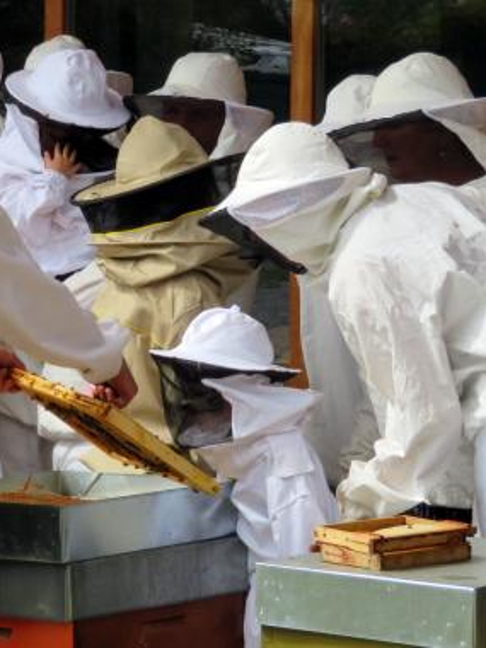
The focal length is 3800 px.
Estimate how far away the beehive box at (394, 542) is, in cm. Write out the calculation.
Edge pixels: (314, 548), (472, 532)
Actual size ≈ 26.9 cm
Size in the image = √((472 − 314)² + (548 − 532)²) = 159 px
Depth = focal length × actual size ÷ size in the image = 3800 × 26.9 ÷ 159 = 642.9 cm
